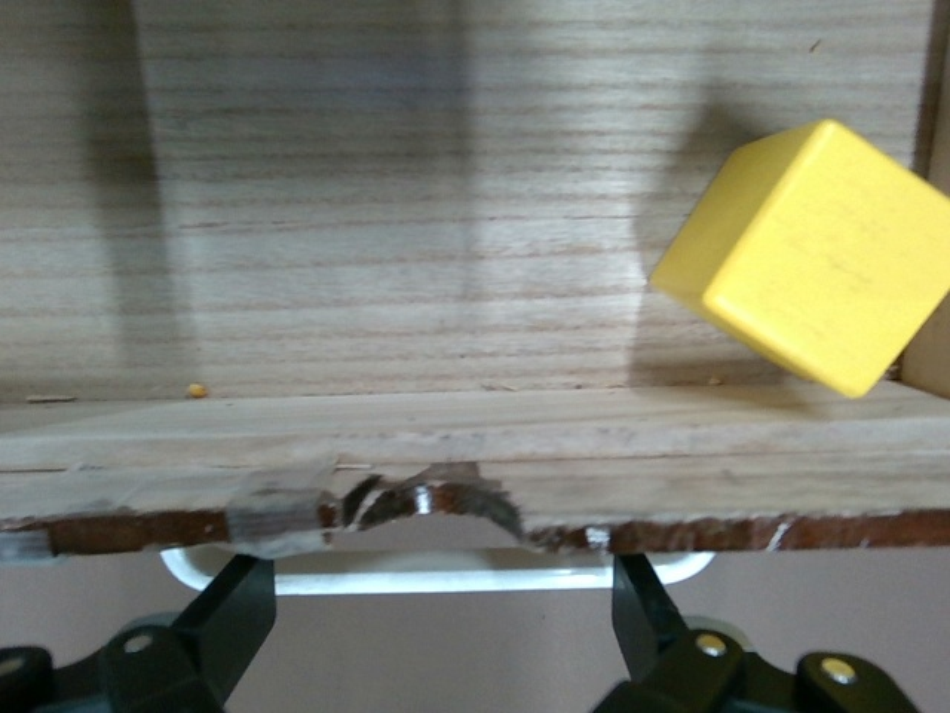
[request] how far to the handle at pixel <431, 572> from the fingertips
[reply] about 0.005 meters
